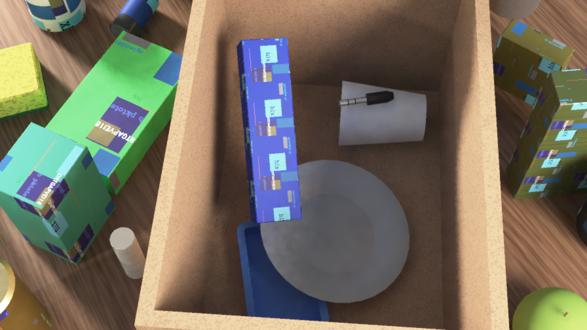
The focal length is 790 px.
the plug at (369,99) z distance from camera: 81 cm.
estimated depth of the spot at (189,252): 69 cm.
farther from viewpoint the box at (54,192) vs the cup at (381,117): The cup.
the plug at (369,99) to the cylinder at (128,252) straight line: 29 cm.
